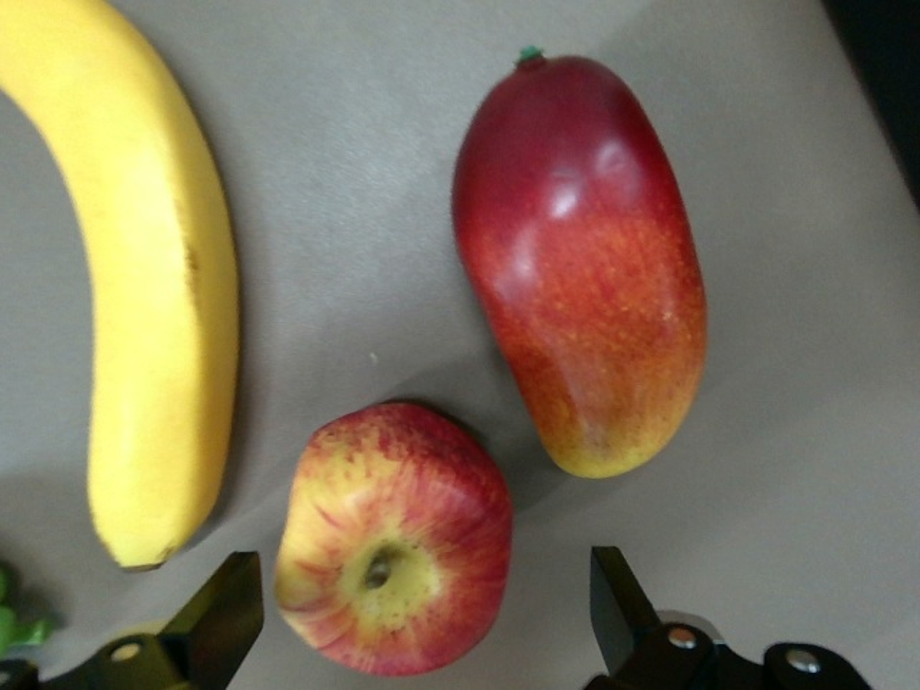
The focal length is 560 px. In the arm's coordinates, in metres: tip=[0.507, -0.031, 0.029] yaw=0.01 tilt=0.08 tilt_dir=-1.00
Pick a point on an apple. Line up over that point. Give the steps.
Apple: pixel (394, 554)
Spot straight below the gripper: (429, 561)
Error right in the image ≈ -0.008 m
Error up in the image ≈ 0.013 m
Image right, in the arm's axes = (cos(yaw), sin(yaw)) = (cos(0.01), sin(0.01)) = (1.000, 0.010)
Image up, in the arm's axes = (-sin(yaw), cos(yaw)) = (-0.010, 1.000)
Move = error right * image right + error up * image up = -0.008 * (1.000, 0.010) + 0.013 * (-0.010, 1.000) = (-0.008, 0.013) m
New position = tip + move = (0.507, -0.031) + (-0.008, 0.013) = (0.499, -0.018) m
Distance to move = sqrt((-0.008)^2 + 0.013^2) = 0.015 m
Lined up already (within 0.02 m)? 0.015 < 0.02, so yes
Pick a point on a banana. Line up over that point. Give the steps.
Banana: pixel (109, 111)
Spot straight below the gripper: (429, 561)
Error right in the image ≈ -0.080 m
Error up in the image ≈ 0.128 m
Image right, in the arm's axes = (cos(yaw), sin(yaw)) = (cos(0.01), sin(0.01)) = (1.000, 0.010)
Image up, in the arm's axes = (-sin(yaw), cos(yaw)) = (-0.010, 1.000)
Move = error right * image right + error up * image up = -0.080 * (1.000, 0.010) + 0.128 * (-0.010, 1.000) = (-0.081, 0.127) m
New position = tip + move = (0.507, -0.031) + (-0.081, 0.127) = (0.426, 0.096) m
Distance to move = sqrt((-0.081)^2 + 0.127^2) = 0.151 m
Lined up already (within 0.02 m)? 0.151 >= 0.02, so no
